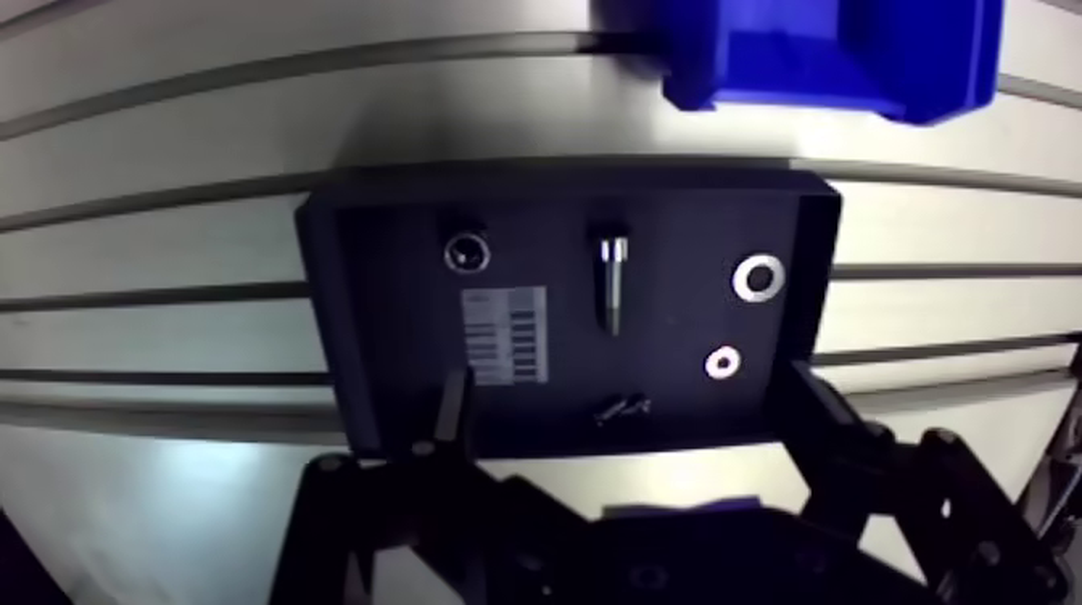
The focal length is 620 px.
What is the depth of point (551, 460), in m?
0.307
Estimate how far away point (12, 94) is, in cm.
21.4
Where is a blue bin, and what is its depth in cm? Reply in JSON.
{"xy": [892, 57], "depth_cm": 18.8}
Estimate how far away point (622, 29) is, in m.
0.214
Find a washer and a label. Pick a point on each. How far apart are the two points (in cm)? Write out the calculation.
Washer: pixel (760, 261), depth ≈ 25.0 cm
Label: pixel (504, 322), depth ≈ 26.9 cm
Offset across the image ≈ 11.3 cm
Depth offset = 26.9 − 25.0 = 1.9 cm
Straight-line distance = √(offset across the image² + depth offset²) = √(11.3² + 1.9²) = 11.5 cm
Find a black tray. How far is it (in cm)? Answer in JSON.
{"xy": [701, 214], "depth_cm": 24.4}
